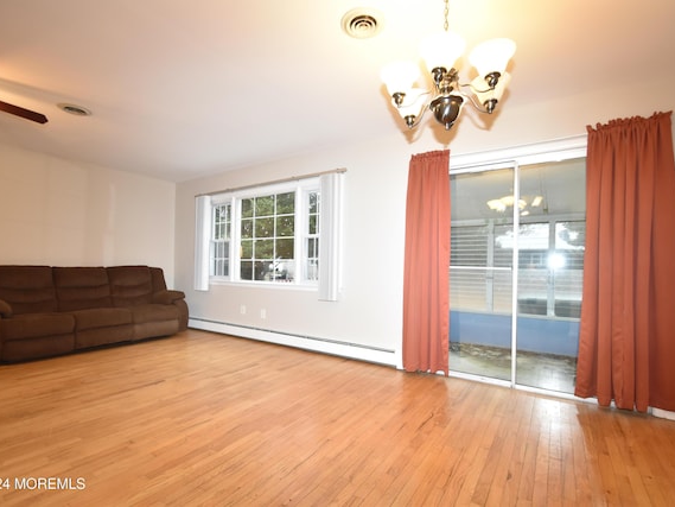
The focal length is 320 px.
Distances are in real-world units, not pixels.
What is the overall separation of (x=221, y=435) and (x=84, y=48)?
274cm

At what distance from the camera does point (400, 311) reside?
349cm

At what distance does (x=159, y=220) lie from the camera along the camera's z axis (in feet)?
18.9

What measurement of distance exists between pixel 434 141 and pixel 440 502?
9.90 ft

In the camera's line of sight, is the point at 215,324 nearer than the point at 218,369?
No

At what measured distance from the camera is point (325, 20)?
6.23ft

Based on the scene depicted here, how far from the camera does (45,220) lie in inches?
179

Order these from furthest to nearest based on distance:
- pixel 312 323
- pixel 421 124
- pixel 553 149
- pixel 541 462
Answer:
pixel 312 323 → pixel 421 124 → pixel 553 149 → pixel 541 462

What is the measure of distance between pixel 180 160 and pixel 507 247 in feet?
14.5

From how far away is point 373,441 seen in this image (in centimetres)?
205

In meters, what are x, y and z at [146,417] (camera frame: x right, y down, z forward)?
(-1.36, 1.17, 2.35)

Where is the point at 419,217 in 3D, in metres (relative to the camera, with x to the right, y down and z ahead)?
(0.86, -0.37, 3.33)

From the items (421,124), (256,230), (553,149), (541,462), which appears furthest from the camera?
(256,230)

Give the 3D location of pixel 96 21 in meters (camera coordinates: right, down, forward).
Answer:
(-1.44, -1.39, 1.98)

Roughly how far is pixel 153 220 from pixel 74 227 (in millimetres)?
1107

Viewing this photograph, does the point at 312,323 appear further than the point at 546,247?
Yes

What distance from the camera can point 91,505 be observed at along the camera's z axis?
1505 mm

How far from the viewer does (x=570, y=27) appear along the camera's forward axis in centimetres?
189

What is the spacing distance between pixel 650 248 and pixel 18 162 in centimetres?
687

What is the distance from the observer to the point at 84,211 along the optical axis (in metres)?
4.89

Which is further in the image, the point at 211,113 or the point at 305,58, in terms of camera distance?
the point at 211,113

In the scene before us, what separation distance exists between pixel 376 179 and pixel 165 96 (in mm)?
2192

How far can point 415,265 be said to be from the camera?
10.9 feet
